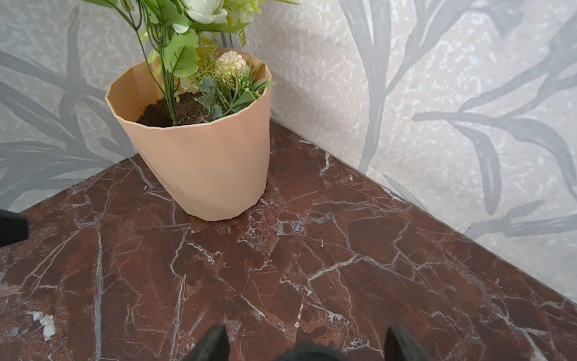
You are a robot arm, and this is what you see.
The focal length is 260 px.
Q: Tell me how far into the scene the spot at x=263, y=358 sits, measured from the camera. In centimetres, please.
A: roughly 29.5 cm
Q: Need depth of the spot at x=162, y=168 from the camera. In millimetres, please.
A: roughly 325 mm
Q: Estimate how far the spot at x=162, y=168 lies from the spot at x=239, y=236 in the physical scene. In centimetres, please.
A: roughly 14.4 cm
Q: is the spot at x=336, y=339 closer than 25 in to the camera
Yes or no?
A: yes
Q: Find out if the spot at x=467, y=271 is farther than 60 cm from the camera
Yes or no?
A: no
